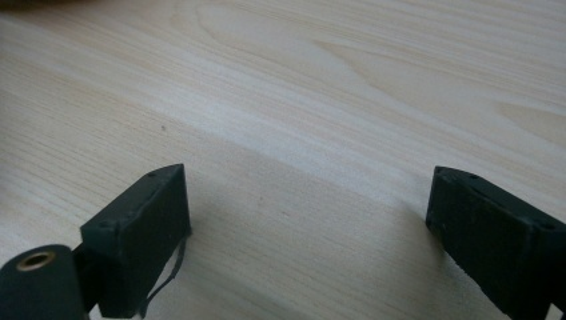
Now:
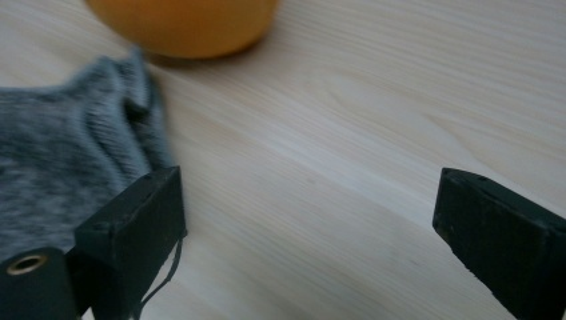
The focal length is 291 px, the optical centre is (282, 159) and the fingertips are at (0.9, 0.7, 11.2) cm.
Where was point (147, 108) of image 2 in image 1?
out of view
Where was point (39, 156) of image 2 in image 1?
out of view
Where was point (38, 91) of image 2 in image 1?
out of view
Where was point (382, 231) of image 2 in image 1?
[247, 178]
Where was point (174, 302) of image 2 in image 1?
out of view
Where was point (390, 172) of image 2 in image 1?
[264, 108]
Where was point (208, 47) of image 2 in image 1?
out of view
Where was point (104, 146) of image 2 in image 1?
out of view
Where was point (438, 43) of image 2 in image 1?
out of view
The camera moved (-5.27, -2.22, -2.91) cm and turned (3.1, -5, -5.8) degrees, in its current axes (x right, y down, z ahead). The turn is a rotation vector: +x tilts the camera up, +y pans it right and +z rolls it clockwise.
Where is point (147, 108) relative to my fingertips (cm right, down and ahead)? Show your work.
Same point in image 1: out of view, so can't triangulate
Estimated depth ≈ 17.0 cm
Right of the camera = (x − centre x) × depth ÷ focal length = (147 − 282) × 17.0 ÷ 291 = -7.9 cm
Down from the camera = (y − centre y) × depth ÷ focal length = (108 − 159) × 17.0 ÷ 291 = -3.0 cm
From the fingertips = (right, down, depth) − fingertips = (-7.9, -3.0, 17.0) − (0.9, 0.7, 11.2) = (-8.8, -3.7, 5.8) cm
If I closed now, would that point be between the fingertips? no
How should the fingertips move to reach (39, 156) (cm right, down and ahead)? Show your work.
Same point in image 1: out of view, so can't triangulate
Estimated depth ≈ 15.5 cm
Right of the camera ≈ -13.1 cm
Down from the camera ≈ -0.2 cm
From the fingertips = (right, down, depth) − fingertips = (-13.1, -0.2, 15.5) − (0.9, 0.7, 11.2) = (-14.0, -0.9, 4.3) cm
If I closed now, would that point be between the fingertips? no
